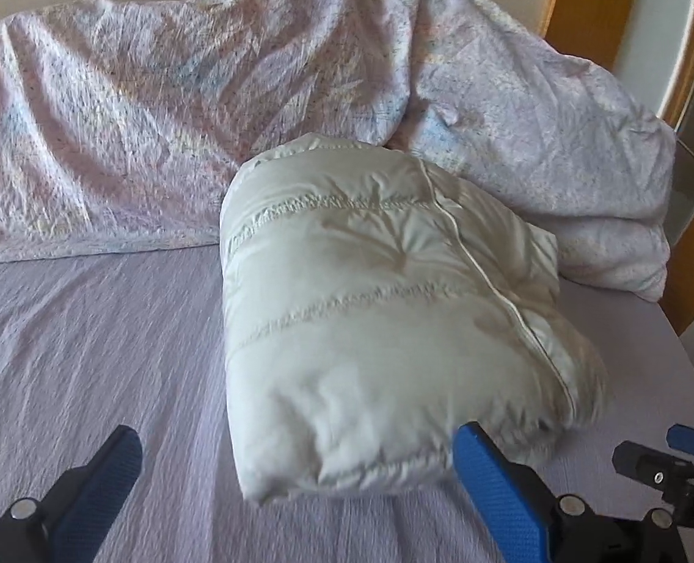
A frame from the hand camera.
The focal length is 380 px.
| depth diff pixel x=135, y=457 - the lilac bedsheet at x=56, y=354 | -161 millimeters. |
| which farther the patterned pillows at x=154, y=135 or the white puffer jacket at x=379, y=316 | The patterned pillows. |
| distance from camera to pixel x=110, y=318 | 288 millimeters. |
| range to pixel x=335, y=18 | 311 millimeters. |
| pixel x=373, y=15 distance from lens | 323 millimeters. |
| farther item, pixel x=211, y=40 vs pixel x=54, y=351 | Pixel x=211, y=40. |
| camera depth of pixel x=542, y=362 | 203 millimeters. |
